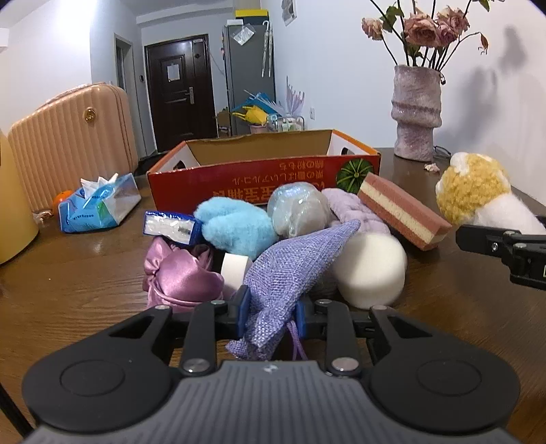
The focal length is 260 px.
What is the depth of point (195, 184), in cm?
32.9
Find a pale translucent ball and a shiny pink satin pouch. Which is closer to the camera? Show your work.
Pale translucent ball: at (297, 208), depth ≈ 24.0 cm
Shiny pink satin pouch: at (177, 277), depth ≈ 16.2 cm
Compare the depths: 16.2 < 24.0
Closer to the camera: shiny pink satin pouch
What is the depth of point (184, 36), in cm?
337.8
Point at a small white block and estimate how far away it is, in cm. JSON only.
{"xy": [235, 269], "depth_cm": 19.8}
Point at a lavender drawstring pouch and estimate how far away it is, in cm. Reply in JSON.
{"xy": [293, 269], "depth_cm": 13.8}
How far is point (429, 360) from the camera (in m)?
0.054
